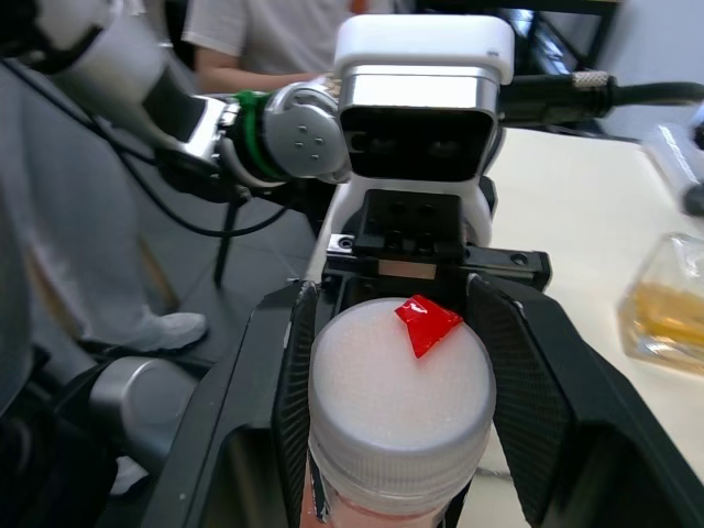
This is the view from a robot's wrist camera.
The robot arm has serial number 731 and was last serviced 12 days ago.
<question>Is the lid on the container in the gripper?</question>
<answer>Yes, the white lid is on the container.</answer>
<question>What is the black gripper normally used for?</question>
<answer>Grasping and holding objects</answer>
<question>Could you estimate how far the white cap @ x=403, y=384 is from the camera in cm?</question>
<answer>8.2 cm</answer>
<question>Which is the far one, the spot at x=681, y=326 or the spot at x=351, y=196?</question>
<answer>the spot at x=681, y=326</answer>
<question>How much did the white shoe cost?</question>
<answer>The photo can't show what the shoe cost.</answer>
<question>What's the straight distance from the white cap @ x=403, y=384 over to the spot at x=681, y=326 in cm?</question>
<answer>31.9 cm</answer>
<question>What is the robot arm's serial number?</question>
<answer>731</answer>
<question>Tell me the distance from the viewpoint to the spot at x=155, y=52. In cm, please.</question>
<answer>27.0 cm</answer>
